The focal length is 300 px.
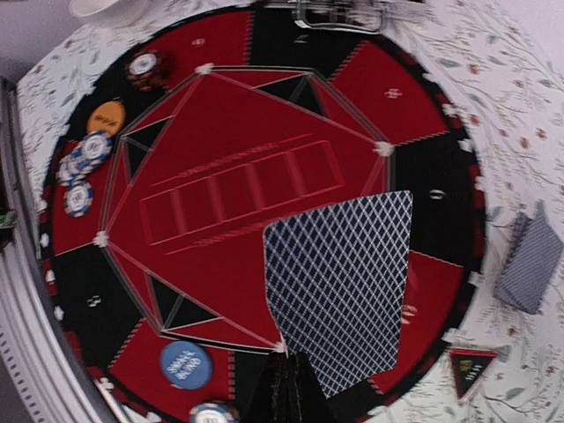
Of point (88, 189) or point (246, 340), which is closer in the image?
point (246, 340)

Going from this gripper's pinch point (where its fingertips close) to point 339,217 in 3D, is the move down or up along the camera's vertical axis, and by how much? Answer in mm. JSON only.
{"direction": "up", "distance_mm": 50}

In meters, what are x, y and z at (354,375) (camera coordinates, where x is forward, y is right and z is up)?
(0.111, 0.030, -0.070)

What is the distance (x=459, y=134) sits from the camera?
0.27 m

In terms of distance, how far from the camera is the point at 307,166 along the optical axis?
267 millimetres

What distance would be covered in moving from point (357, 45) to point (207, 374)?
14.29 inches

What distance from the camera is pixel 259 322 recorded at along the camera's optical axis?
24.4 cm

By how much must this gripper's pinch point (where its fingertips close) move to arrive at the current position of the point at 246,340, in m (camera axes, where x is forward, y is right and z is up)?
(0.148, -0.033, -0.060)

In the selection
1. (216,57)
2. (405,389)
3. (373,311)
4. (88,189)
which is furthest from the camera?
(216,57)

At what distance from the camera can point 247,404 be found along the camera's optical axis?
231 mm

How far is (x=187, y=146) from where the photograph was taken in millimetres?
275

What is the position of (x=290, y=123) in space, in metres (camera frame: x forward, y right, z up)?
(0.275, 0.007, 0.081)

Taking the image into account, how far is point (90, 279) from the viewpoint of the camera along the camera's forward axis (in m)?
0.26

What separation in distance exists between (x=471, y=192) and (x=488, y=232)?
4.3 centimetres

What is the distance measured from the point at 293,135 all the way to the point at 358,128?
0.06 m

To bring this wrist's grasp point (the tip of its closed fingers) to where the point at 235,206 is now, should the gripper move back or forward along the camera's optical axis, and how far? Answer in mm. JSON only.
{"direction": "forward", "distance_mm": 170}

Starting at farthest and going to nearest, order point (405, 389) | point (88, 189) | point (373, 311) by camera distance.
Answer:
point (88, 189) > point (405, 389) > point (373, 311)

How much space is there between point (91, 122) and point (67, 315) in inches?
8.43

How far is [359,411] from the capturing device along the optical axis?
225 mm

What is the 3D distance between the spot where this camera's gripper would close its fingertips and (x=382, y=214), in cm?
6.1

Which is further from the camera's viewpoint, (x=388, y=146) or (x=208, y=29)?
(x=208, y=29)

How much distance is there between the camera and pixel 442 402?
222 mm

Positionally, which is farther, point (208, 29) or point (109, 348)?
point (208, 29)

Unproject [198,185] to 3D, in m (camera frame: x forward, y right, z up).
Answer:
(0.268, -0.077, 0.022)

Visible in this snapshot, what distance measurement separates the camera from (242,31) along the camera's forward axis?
0.30m

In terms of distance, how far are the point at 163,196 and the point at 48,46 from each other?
1.222 feet

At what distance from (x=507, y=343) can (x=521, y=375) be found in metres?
0.05
